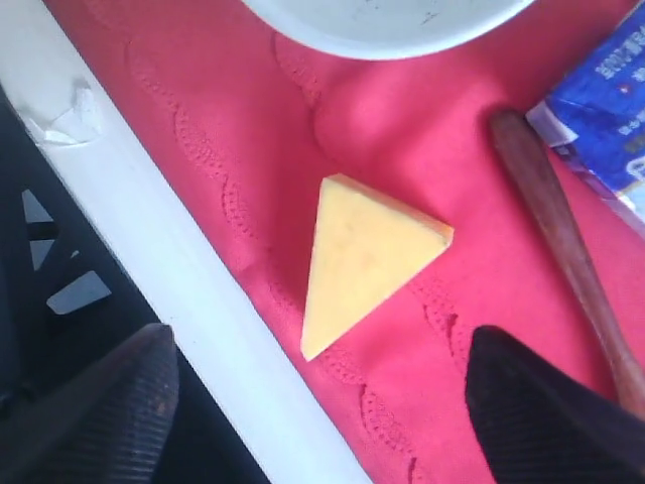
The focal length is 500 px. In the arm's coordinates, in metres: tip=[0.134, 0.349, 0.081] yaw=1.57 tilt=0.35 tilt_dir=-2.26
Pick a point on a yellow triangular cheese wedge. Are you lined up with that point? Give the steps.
Yellow triangular cheese wedge: at (373, 242)
Going straight down, the gripper lands at: (366, 295)
Error right in the image ≈ 0.002 m
Error up in the image ≈ 0.019 m
Image right, in the arm's axes = (cos(yaw), sin(yaw)) = (cos(1.57), sin(1.57)) = (0.001, 1.000)
Image up, in the arm's axes = (-sin(yaw), cos(yaw)) = (-1.000, 0.001)
Move = error right × image right + error up × image up = 0.002 × (0.001, 1.000) + 0.019 × (-1.000, 0.001) = (-0.019, 0.002) m
Goal = tip + move = (0.134, 0.349) + (-0.019, 0.002) = (0.115, 0.351) m
Length of the move = √((-0.019)² + 0.002²) = 0.019 m
Lined up (within 0.02 m)? 0.019 < 0.02, so yes
